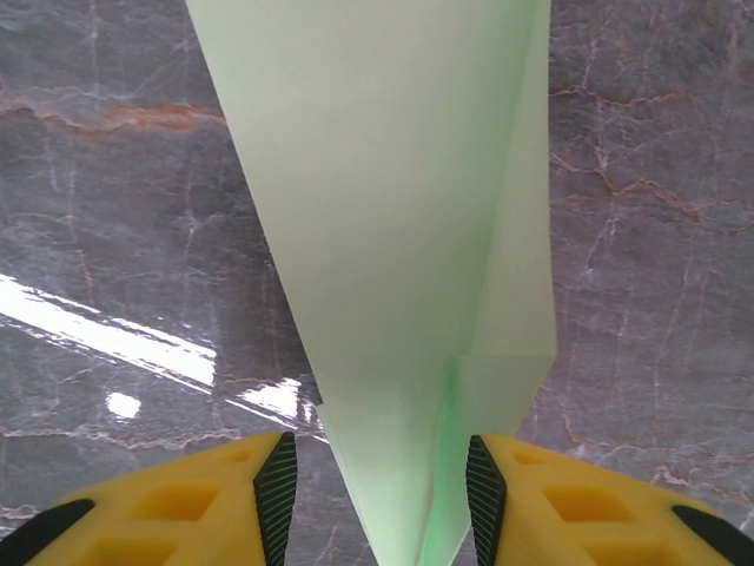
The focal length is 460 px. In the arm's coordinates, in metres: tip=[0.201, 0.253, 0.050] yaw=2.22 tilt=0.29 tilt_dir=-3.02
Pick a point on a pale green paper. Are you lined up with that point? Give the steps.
Pale green paper: at (389, 118)
Going straight down, the gripper lands at: (363, 376)
Gap right in the picture ≈ 0.008 m
Gap up in the picture ≈ 0.070 m
Picture right, in the arm's axes = (cos(yaw), sin(yaw)) = (cos(2.22), sin(2.22)) = (-0.605, 0.797)
Picture up, in the arm's axes = (-sin(yaw), cos(yaw)) = (-0.797, -0.605)
Move = gap right × picture right + gap up × picture up = 0.008 × (-0.605, 0.797) + 0.070 × (-0.797, -0.605) = (-0.061, -0.036) m
New position = tip + move = (0.201, 0.253) + (-0.061, -0.036) = (0.140, 0.217) m
Length of the move = √((-0.061)² + (-0.036)²) = 0.071 m
Lined up (within 0.02 m)? 0.071 ≥ 0.02, so no
